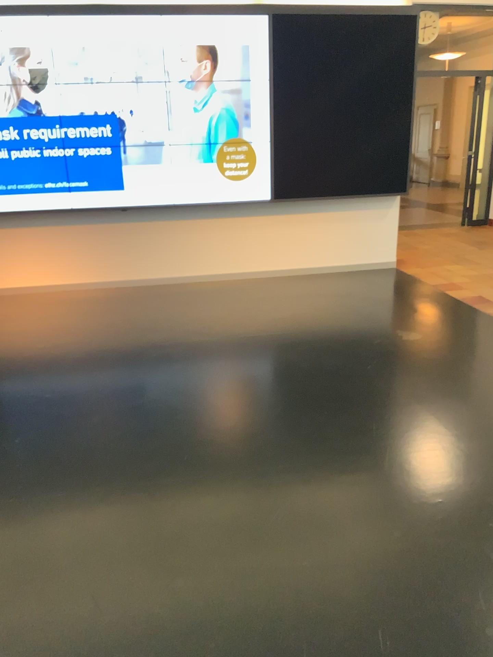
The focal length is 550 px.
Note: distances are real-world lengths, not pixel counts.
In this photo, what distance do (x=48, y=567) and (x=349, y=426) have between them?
1.66 metres

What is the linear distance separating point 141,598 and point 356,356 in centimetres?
246

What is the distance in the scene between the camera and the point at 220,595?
1928mm

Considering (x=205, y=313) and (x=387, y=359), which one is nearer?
(x=387, y=359)

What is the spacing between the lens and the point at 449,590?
75.7 inches

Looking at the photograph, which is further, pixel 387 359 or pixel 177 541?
pixel 387 359

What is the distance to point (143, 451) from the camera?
282 centimetres

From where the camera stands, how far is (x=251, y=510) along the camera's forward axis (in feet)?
7.73

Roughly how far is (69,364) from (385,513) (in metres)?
2.54

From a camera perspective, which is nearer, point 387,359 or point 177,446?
point 177,446

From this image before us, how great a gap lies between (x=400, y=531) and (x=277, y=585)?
1.89 ft

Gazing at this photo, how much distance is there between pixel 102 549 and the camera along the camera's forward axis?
85.0 inches

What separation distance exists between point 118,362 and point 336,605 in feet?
8.34

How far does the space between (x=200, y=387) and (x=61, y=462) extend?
1.05 meters

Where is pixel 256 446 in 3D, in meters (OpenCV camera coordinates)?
(0.06, 0.65, 2.85)

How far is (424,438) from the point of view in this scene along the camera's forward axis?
2883 mm

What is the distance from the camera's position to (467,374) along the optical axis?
144 inches

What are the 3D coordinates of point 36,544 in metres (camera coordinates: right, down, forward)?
(-0.84, 0.89, 2.20)

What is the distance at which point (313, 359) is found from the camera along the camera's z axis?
3.94m

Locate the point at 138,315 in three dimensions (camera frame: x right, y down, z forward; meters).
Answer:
(-0.96, -0.05, 4.97)

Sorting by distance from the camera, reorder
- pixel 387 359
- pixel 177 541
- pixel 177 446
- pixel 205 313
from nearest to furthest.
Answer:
1. pixel 177 541
2. pixel 177 446
3. pixel 387 359
4. pixel 205 313

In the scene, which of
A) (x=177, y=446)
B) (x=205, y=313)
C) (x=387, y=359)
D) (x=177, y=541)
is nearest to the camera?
(x=177, y=541)

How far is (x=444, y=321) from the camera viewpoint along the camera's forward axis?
4688mm
